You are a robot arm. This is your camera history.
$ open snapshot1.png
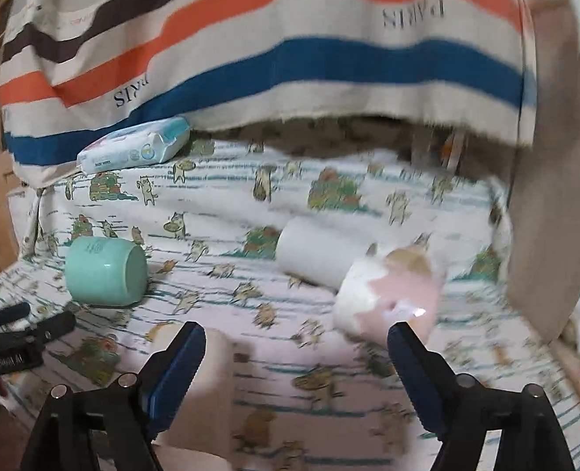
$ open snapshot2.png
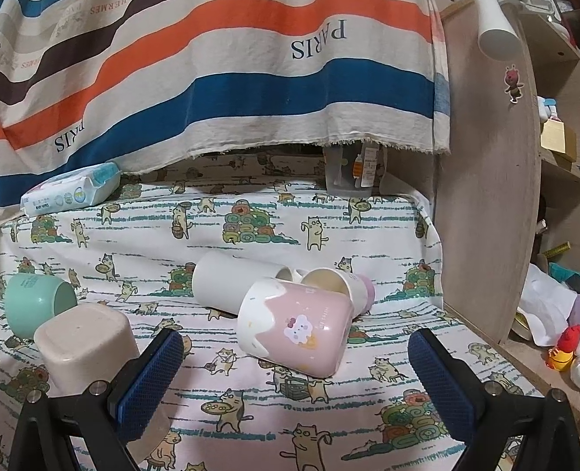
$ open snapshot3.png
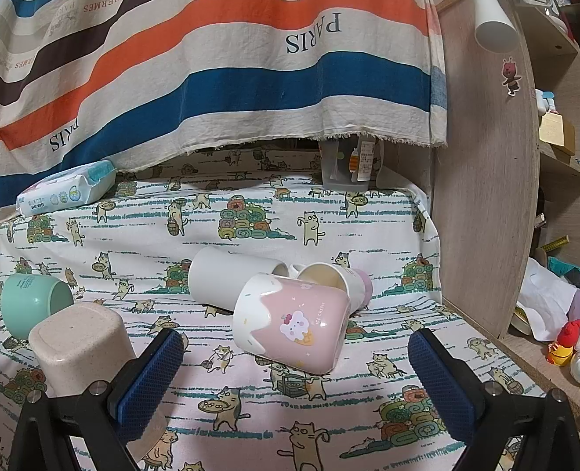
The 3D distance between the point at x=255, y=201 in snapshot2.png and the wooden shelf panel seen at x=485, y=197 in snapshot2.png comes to 0.33 m.
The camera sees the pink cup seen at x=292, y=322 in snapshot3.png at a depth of 0.21 m.
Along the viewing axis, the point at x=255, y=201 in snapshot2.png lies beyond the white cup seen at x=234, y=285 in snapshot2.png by 0.07 m.
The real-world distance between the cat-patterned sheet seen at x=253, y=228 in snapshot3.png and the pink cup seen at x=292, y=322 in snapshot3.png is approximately 0.20 m.
